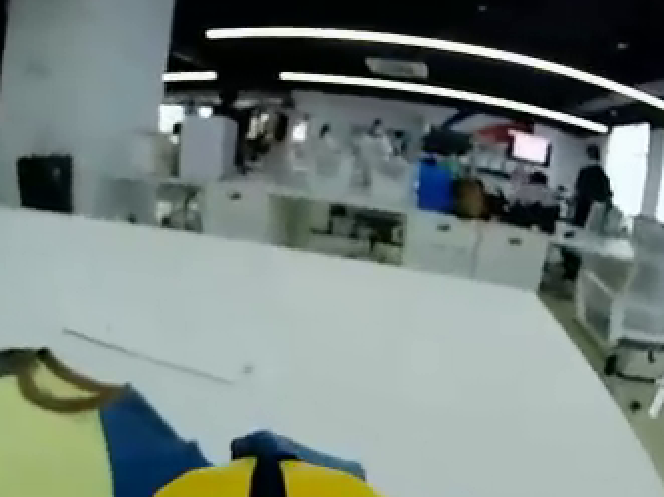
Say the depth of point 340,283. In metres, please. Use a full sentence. Looking through the camera, point 340,283 is about 0.818 metres away.
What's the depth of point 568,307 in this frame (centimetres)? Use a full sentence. Point 568,307 lies at roughly 341.4 centimetres from the camera.
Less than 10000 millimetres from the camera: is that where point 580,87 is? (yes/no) yes
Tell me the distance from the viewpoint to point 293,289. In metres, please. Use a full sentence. In this image, the depth of point 293,289 is roughly 0.753 metres.
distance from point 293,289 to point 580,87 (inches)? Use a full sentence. Measured point to point, point 293,289 and point 580,87 are 267.0 inches apart.
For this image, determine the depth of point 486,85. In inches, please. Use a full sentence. In this image, the depth of point 486,85 is roughly 255.6 inches.
